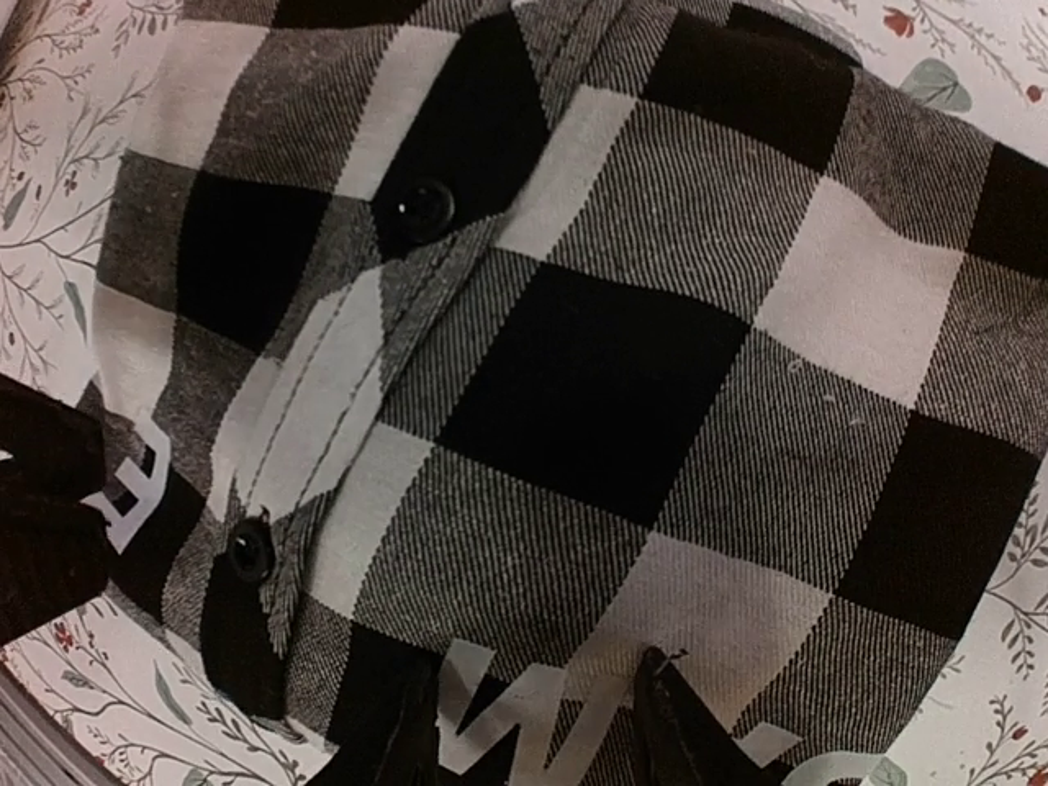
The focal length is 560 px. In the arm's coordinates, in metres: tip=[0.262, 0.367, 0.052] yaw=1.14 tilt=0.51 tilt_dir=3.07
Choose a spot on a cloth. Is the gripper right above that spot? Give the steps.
Cloth: at (696, 388)
Where the gripper would land: (534, 675)
Gap right in the image: about 0.028 m
Gap up in the image: about 0.051 m
Image right, in the arm's axes = (cos(yaw), sin(yaw)) = (cos(1.14), sin(1.14)) = (0.418, 0.909)
Image up, in the arm's axes = (-sin(yaw), cos(yaw)) = (-0.909, 0.418)
Move = gap right * image right + gap up * image up = 0.028 * (0.418, 0.909) + 0.051 * (-0.909, 0.418) = (-0.035, 0.047) m
Target = tip + move = (0.262, 0.367) + (-0.035, 0.047) = (0.227, 0.414) m
Distance to move = sqrt((-0.035)^2 + 0.047^2) = 0.059 m
Lined up (within 0.02 m)? 0.059 >= 0.02, so no
